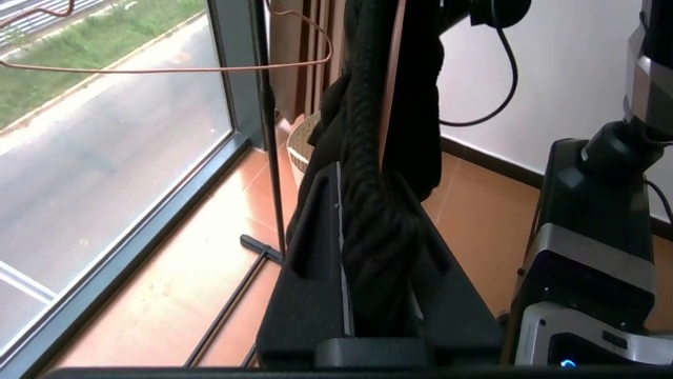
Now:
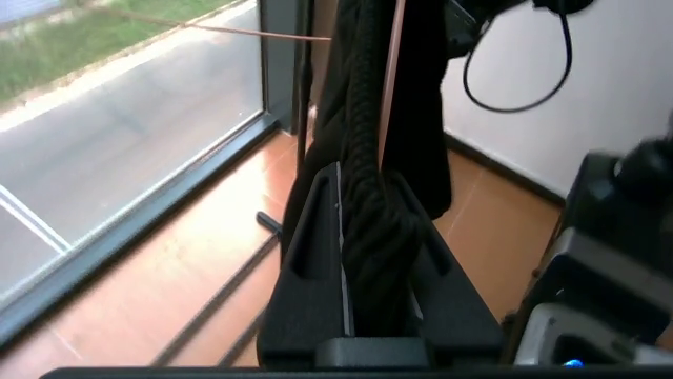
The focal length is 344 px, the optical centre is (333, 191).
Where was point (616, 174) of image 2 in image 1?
[584, 159]
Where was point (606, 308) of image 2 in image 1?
[592, 299]
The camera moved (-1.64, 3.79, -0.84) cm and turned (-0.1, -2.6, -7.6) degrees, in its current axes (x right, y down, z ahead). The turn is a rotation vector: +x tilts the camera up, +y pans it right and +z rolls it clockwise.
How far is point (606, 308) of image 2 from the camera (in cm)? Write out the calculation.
Match in image 1: (592, 299)
Lens distortion: small
Without the rotation = (592, 299) rotated by (0.1, 2.6, 7.6) degrees = (600, 338)
Shift in y = 338 - 308 = 30 px
Pixels from centre = 338 - 191 = 147 px
Depth = (focal length × move down - pixels from centre × move ahead) / shift = (344 × 3.79 - 147 × (-0.84)) / 30 = (1303.76 - (-123.48)) / 30 = 1427.24 / 30 = 47.6 cm
